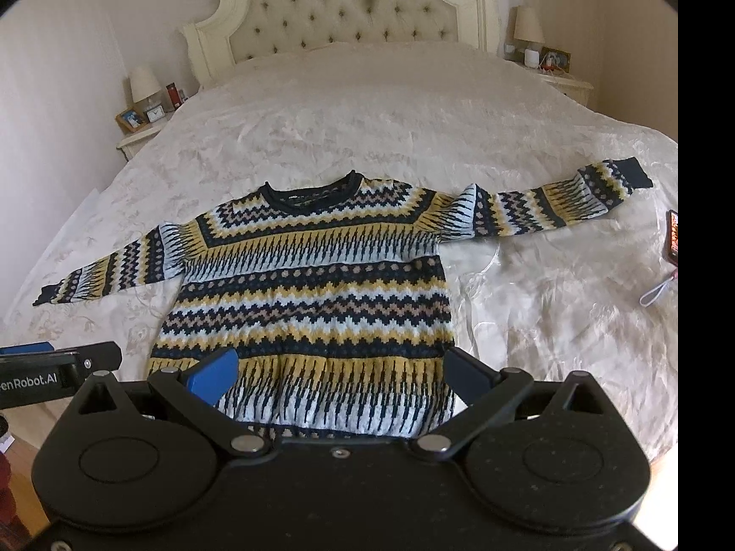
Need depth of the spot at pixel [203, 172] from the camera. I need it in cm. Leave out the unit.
64.4
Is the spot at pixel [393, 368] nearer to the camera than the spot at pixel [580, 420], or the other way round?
spot at pixel [580, 420]
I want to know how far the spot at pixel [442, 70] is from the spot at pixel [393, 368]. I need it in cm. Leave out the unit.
104.8
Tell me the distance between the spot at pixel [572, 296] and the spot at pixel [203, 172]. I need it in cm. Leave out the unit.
73.7
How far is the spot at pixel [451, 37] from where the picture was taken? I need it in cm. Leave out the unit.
121.3
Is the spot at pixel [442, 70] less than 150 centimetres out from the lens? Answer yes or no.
Yes
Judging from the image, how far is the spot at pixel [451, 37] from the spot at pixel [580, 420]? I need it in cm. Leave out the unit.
183.7
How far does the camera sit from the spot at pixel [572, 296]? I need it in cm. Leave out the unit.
29.4
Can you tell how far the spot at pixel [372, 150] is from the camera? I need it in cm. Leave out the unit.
57.9
